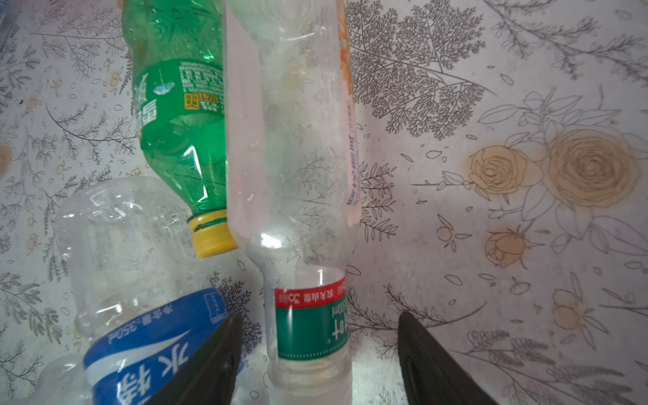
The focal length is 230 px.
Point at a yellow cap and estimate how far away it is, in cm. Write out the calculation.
Position in the image: (212, 238)
Endpoints: (206, 213), (218, 254)
Size in pixels = sqrt((218 - 206)**2 + (254 - 213)**2) = 43 px
Physical size ~ 2.1 cm
Distance = focal length * physical size / size in pixels = 230 * 2.1 / 43 = 11.2 cm
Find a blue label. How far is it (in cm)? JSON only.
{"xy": [140, 355], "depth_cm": 9.7}
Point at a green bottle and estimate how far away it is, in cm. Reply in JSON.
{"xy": [172, 30], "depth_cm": 12.6}
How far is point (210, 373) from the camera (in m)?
0.068
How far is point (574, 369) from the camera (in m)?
0.108
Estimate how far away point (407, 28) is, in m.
0.151
